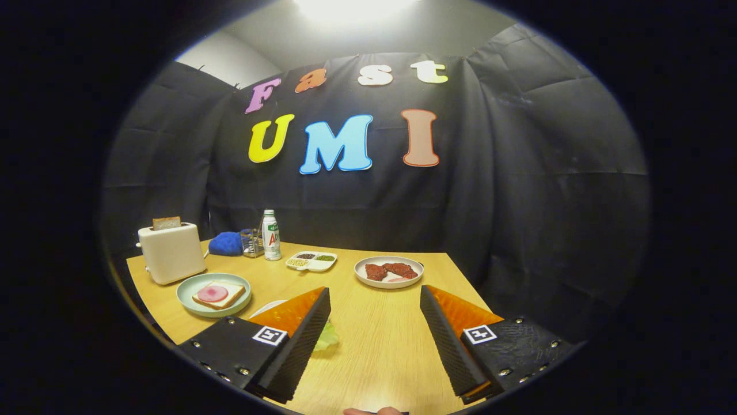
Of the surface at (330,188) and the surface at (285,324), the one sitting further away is the surface at (330,188).
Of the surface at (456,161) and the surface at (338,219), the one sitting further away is the surface at (338,219).
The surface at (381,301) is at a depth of 13 inches.
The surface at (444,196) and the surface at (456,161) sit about 6 inches from each other.
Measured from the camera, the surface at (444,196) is 25 inches away.
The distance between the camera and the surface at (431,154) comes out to 24 inches.
